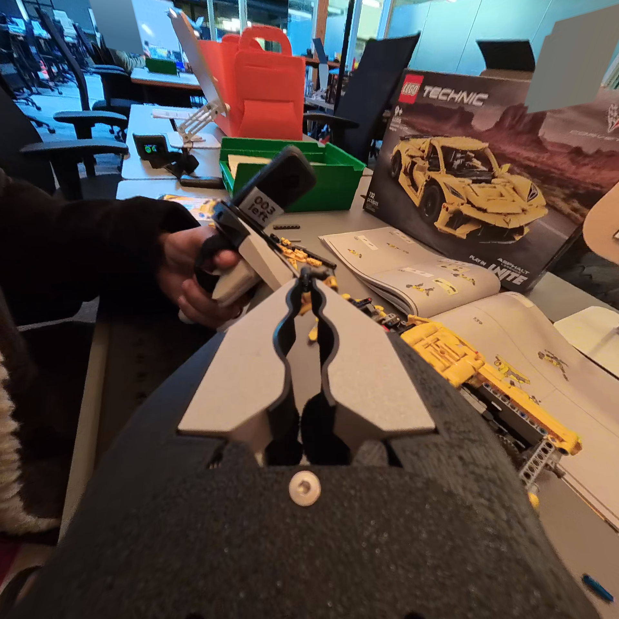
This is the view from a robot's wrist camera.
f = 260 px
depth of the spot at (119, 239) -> 0.28 metres
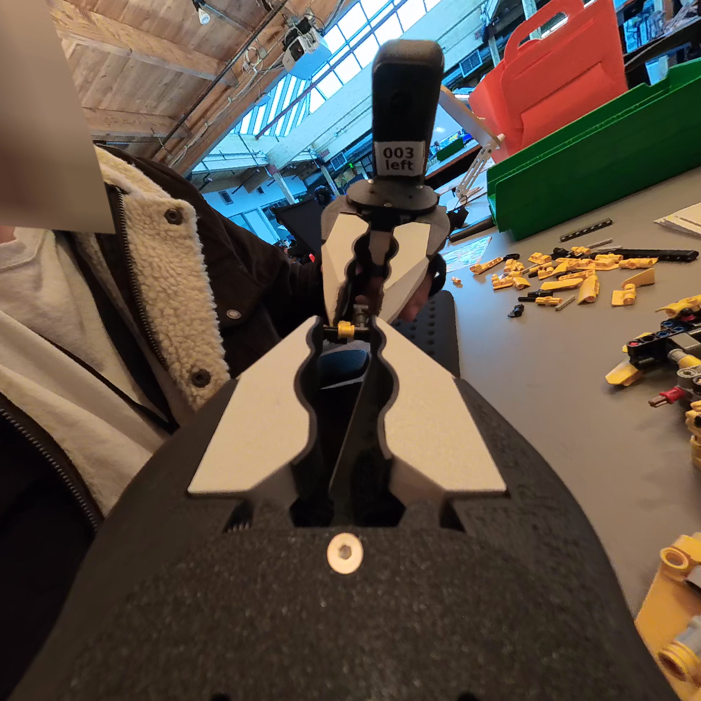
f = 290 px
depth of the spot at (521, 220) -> 0.47 metres
